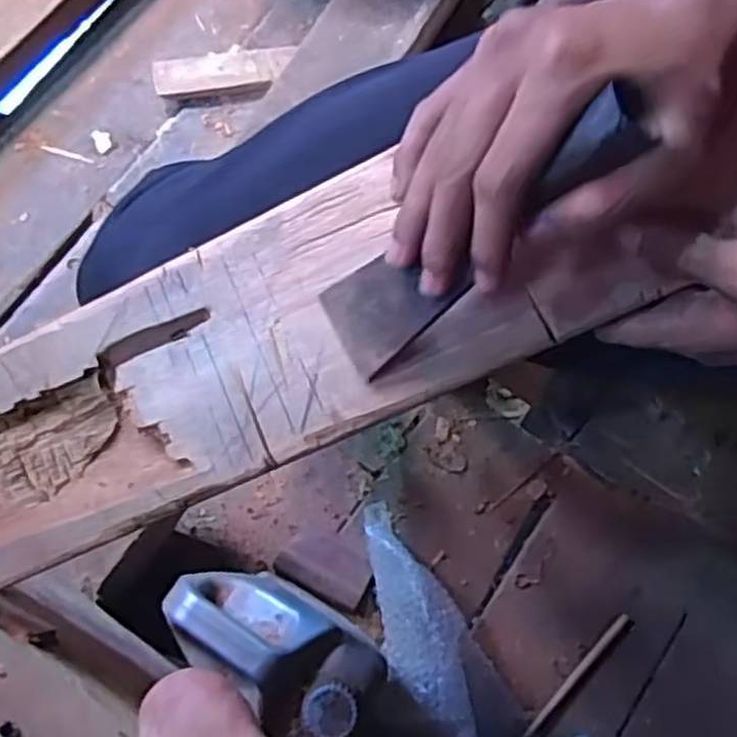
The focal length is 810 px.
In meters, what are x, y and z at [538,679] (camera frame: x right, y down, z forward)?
(0.189, 0.348, 0.914)

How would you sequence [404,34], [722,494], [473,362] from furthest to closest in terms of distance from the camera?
[404,34] > [722,494] > [473,362]

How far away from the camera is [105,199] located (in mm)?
1023

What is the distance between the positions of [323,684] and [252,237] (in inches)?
16.42

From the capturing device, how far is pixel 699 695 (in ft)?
3.043

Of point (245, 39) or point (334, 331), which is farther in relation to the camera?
point (245, 39)

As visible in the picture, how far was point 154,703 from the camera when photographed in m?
0.426

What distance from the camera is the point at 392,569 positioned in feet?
2.867

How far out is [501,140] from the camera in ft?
0.955

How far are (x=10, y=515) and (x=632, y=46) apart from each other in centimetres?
36.8

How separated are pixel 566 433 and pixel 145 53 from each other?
0.878m

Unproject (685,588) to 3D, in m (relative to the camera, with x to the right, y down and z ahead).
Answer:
(0.362, 0.252, 0.944)

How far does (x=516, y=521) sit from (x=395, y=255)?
68.5 centimetres

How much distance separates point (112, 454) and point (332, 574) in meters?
0.531

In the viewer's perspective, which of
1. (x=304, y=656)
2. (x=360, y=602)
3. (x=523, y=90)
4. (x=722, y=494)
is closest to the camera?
(x=523, y=90)

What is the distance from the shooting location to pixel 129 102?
108.1 centimetres

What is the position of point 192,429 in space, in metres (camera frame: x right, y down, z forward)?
(-0.087, 0.030, 0.400)

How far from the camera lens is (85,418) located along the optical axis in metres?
0.424

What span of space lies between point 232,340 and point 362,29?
73.0cm

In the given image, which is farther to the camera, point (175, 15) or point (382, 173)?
point (175, 15)

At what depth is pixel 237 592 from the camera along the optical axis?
708 mm

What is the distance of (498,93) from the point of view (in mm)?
292
